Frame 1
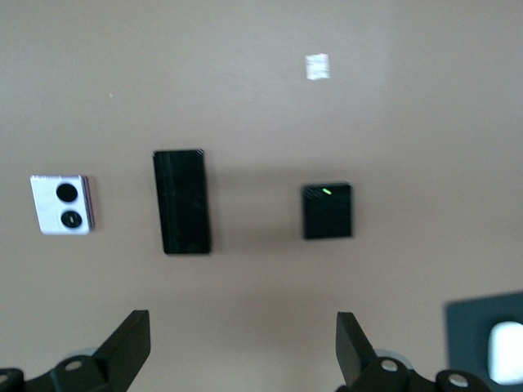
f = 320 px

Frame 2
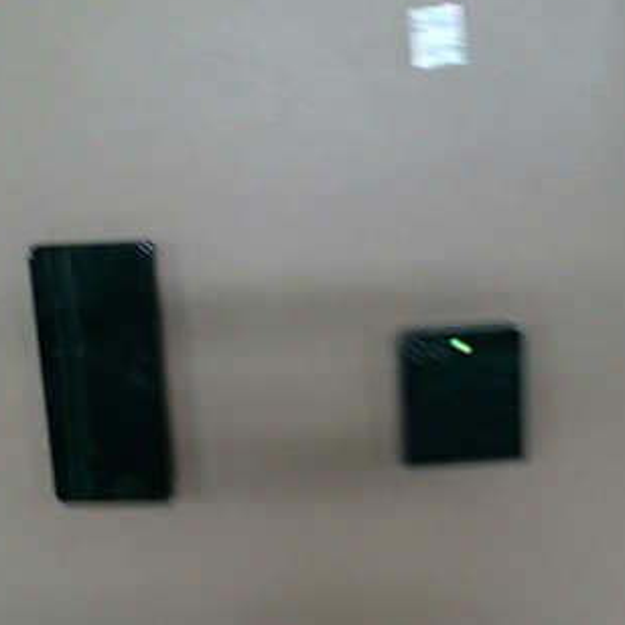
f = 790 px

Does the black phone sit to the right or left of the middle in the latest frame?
Left
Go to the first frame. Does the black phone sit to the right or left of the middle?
Left
